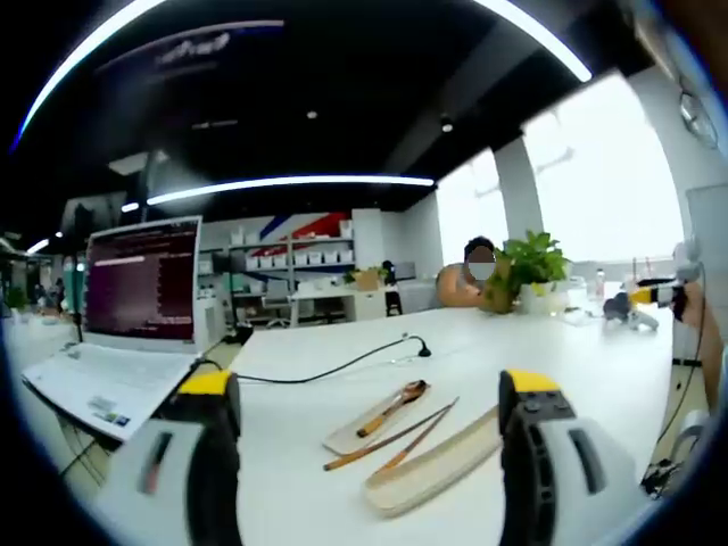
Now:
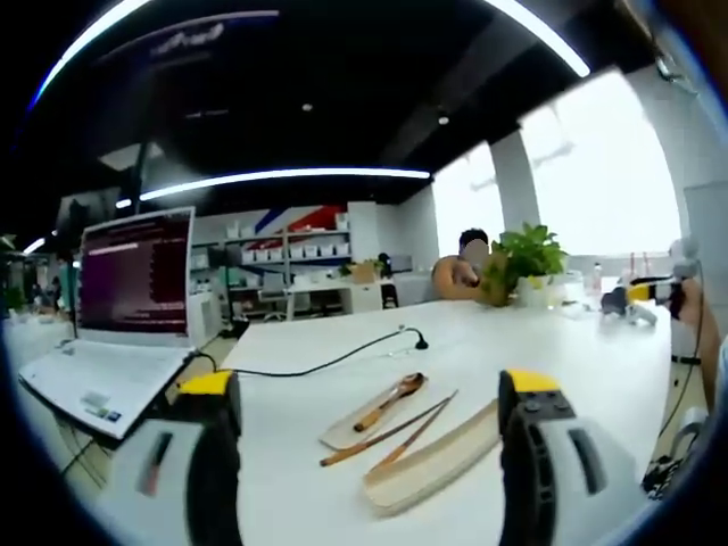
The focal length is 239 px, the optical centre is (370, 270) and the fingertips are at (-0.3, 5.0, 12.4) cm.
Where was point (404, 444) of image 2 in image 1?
[406, 449]
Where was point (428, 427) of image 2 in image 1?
[429, 433]
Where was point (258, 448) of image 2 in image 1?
[260, 452]
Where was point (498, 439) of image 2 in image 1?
[498, 443]
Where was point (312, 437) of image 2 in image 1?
[315, 442]
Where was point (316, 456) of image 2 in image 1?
[320, 461]
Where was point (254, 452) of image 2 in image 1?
[256, 456]
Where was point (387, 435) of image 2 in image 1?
[389, 440]
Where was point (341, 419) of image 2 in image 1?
[345, 424]
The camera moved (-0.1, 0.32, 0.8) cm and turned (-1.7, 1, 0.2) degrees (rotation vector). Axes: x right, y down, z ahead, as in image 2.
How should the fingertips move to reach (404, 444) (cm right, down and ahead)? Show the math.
Same point in image 1: (406, 449)
Lens distortion: too large to triangulate
Depth by eye ≈ 24.4 cm
Right of the camera ≈ 4.4 cm
Down from the camera ≈ 22.1 cm
From the fingertips = (right, down, depth) - fingertips = (4.4, 22.1, 24.4) - (-0.3, 5.0, 12.4) = (4.7, 17.1, 12.0) cm
Between the fingers? no
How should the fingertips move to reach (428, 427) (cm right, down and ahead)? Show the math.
Same point in image 1: (429, 433)
Lens distortion: too large to triangulate
Depth by eye ≈ 27.5 cm
Right of the camera ≈ 8.1 cm
Down from the camera ≈ 21.8 cm
From the fingertips = (right, down, depth) - fingertips = (8.1, 21.8, 27.5) - (-0.3, 5.0, 12.4) = (8.4, 16.8, 15.1) cm
Between the fingers? no
